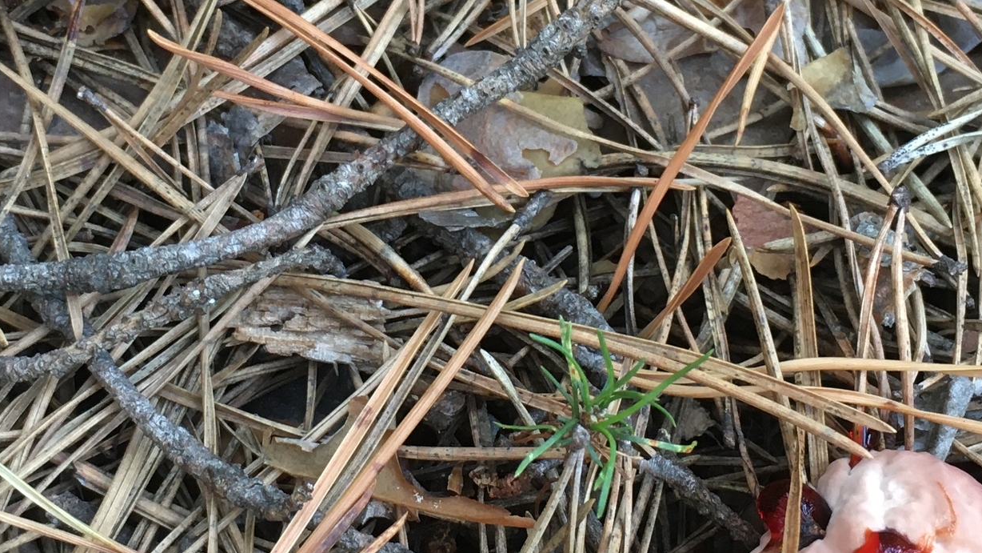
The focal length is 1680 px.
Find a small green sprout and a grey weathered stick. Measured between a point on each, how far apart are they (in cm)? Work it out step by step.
Small green sprout: at (602, 412), depth ≈ 22.7 cm
Grey weathered stick: at (255, 489), depth ≈ 23.1 cm
Gap in the image plane ≈ 4.9 cm
Depth gap = 23.1 − 22.7 = 0.4 cm
Total distance = √(gap in the image plane² + depth gap²) = √(4.9² + 0.4²) = 4.9 cm
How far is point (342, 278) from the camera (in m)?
0.246
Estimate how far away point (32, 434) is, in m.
0.240
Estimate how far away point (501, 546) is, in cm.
23.9
